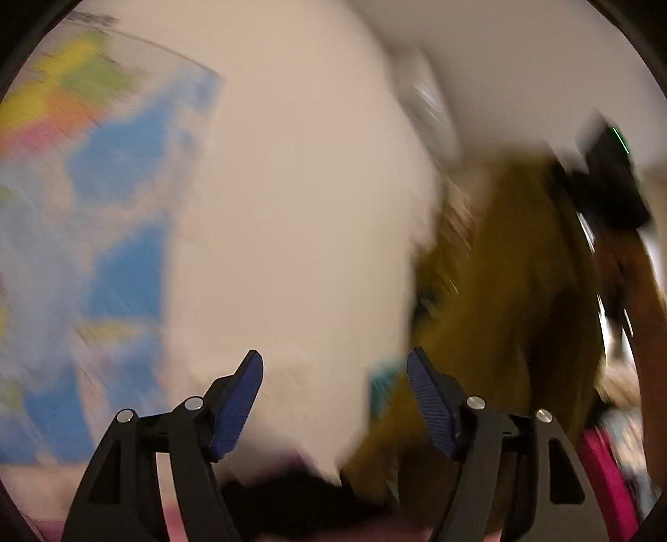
Estimate the camera's range to the point at (332, 436).
Maybe 52.4 cm.
Find the depth of the point at (417, 199).
Somewhere near 100.1 cm.
Find the depth of the point at (204, 360).
The point at (204, 360) sits about 28.6 cm away.
Would the point at (167, 390) be farther from the viewpoint than the point at (389, 116)? (yes/no)
No.
How far does the point at (165, 379) sit from the point at (389, 116)?
Approximately 100.8 cm.
Camera distance of the point at (160, 281)?
Maybe 23.5 cm.
Say whether the point at (165, 379) is located less than 10 cm from the camera that shot this. (yes/no)
No.
